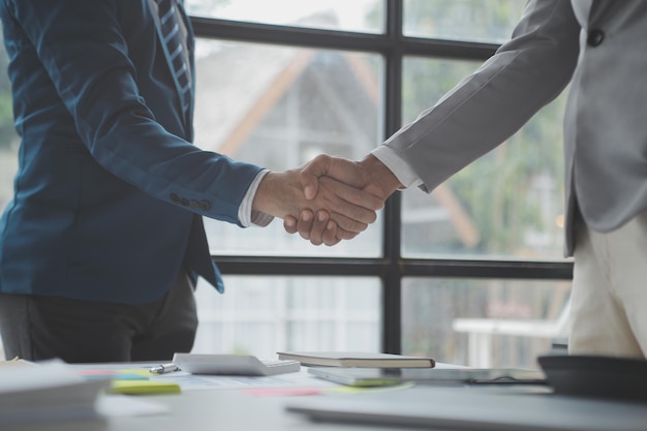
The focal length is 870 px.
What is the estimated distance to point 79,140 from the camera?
175 centimetres

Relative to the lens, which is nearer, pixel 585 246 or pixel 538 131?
pixel 585 246

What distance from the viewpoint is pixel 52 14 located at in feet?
5.60

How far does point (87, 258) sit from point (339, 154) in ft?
4.22

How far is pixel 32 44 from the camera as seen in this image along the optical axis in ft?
5.81

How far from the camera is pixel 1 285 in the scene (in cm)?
169

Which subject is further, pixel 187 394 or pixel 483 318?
pixel 483 318

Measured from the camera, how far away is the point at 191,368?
127 cm

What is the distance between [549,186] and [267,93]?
1.03 m

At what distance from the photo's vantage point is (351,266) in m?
2.76

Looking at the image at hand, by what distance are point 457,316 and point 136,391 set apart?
2052 mm

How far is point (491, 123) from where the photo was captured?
5.33 feet

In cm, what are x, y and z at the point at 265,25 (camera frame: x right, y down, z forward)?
(-18, -59, 270)

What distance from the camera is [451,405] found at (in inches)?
31.0

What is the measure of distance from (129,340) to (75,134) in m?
0.43

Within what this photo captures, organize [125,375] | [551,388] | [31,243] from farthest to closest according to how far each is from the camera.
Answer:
[31,243]
[125,375]
[551,388]

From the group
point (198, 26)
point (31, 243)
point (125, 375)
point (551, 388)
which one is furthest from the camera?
point (198, 26)

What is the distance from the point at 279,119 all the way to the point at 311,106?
4.6 inches

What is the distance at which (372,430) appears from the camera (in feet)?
2.35

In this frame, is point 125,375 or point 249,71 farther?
point 249,71

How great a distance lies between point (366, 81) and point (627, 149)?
67.1 inches

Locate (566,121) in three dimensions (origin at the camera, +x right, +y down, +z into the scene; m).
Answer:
(0.38, -0.15, 1.37)

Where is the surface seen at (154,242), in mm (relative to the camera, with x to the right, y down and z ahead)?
(-346, 55, 1785)
